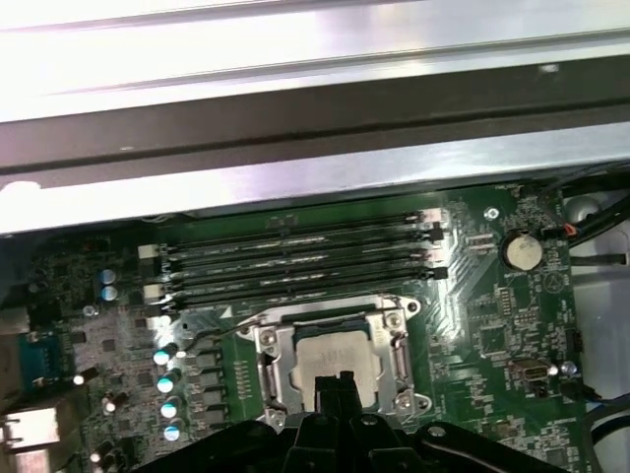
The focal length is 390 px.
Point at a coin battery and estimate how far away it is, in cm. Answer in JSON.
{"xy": [522, 249], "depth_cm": 21.7}
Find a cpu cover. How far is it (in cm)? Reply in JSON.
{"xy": [268, 360], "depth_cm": 21.5}
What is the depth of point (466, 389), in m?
0.222
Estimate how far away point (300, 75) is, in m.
0.239
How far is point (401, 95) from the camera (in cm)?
6.7
